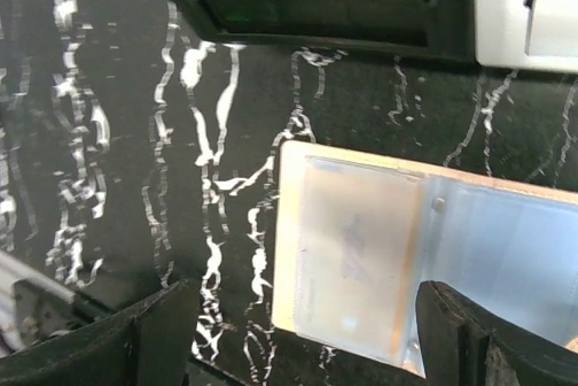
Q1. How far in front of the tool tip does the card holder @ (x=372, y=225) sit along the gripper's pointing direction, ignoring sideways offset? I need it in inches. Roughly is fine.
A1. 2 inches

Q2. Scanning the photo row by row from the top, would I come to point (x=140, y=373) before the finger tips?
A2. no

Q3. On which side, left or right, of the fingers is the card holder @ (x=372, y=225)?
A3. right

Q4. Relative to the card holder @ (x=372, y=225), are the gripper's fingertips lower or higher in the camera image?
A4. lower

